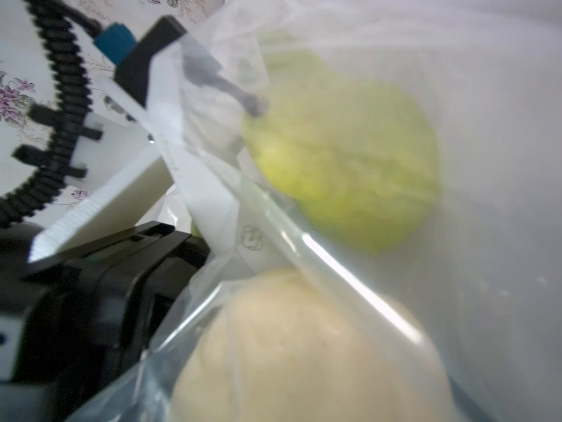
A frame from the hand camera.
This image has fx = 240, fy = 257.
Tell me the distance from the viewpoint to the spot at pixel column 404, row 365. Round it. Around 7 centimeters
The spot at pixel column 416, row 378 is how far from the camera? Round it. Around 7 centimeters
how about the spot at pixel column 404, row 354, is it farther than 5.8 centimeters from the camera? Yep
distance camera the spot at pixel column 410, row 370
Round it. Around 7 centimeters
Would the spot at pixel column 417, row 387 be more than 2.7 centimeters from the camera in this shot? Yep
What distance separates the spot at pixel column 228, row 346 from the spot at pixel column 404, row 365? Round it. Around 5 centimeters
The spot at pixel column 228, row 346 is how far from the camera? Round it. Around 6 centimeters
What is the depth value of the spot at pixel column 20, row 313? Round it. Around 6 centimeters
